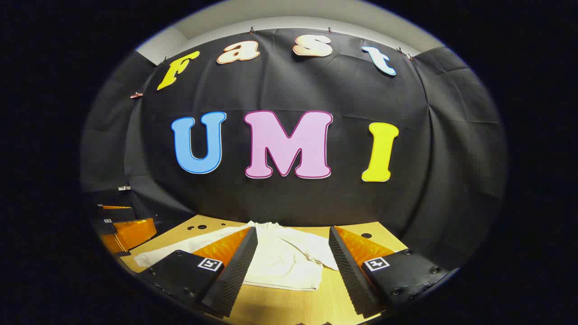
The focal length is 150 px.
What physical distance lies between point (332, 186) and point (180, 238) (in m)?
0.779

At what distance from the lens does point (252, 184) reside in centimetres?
61.7

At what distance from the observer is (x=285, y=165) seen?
0.579 metres

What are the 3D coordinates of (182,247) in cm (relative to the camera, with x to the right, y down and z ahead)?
(-43.6, 37.2, 37.6)

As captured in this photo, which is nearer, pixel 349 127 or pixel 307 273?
pixel 307 273

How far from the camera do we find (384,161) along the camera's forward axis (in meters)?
0.573

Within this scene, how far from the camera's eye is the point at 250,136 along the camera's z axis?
556 mm

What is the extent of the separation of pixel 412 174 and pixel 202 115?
3.621 feet

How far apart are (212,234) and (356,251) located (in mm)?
683

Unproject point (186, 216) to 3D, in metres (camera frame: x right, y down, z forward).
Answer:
(-0.644, 0.355, 0.680)

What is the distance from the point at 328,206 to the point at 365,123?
46.3cm

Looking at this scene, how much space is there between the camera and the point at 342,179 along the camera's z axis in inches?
23.59

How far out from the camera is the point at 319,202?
2.101ft

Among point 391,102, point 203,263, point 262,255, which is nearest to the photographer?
point 203,263

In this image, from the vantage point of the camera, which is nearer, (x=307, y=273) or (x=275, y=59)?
(x=307, y=273)

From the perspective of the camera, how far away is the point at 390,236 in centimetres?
49.6

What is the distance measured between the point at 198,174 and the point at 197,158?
97 mm

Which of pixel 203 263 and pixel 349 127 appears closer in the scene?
pixel 203 263

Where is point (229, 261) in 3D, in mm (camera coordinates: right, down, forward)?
(-44, 78, 77)

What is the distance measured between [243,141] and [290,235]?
20.35 inches

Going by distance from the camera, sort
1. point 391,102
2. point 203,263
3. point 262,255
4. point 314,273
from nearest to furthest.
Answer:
point 203,263, point 314,273, point 262,255, point 391,102

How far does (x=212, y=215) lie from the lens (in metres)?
0.727

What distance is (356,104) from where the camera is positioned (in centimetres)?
52.5
